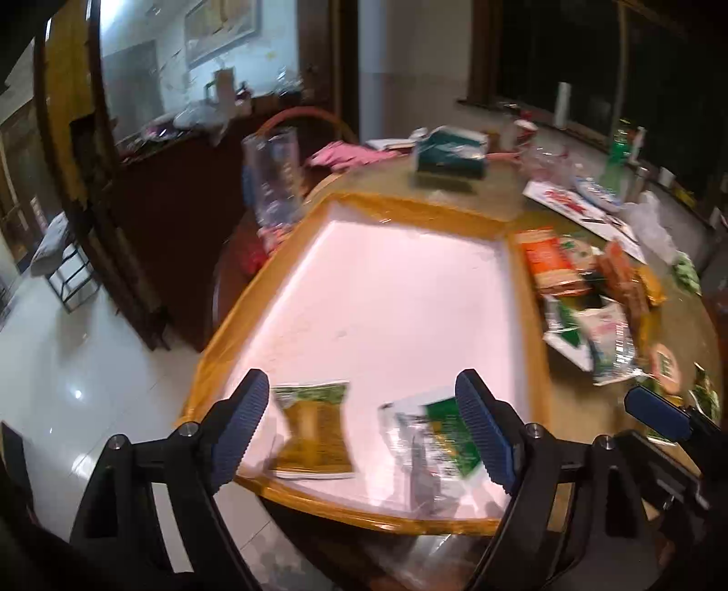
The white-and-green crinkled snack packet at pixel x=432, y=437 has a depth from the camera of 14 cm.
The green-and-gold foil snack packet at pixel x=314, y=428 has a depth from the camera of 14 cm.
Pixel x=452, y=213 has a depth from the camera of 29 cm.
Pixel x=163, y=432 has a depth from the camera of 78 cm.
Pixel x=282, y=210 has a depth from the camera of 37 cm.
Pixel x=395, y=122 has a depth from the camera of 162 cm.
